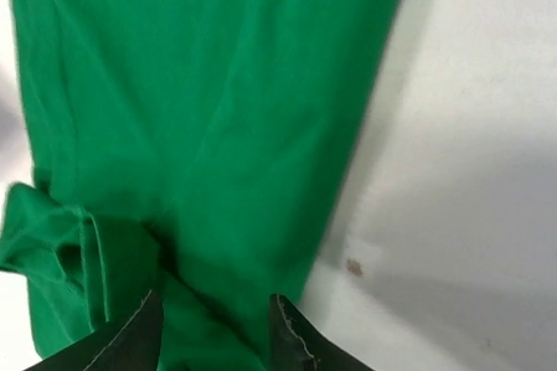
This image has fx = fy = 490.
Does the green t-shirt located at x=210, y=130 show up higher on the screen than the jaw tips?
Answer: Yes.
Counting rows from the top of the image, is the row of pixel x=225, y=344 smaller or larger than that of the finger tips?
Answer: The row number is larger for pixel x=225, y=344.
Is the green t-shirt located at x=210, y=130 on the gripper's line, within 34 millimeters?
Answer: Yes
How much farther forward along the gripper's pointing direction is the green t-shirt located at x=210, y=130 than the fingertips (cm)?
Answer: 6.1 centimeters along the approach axis.
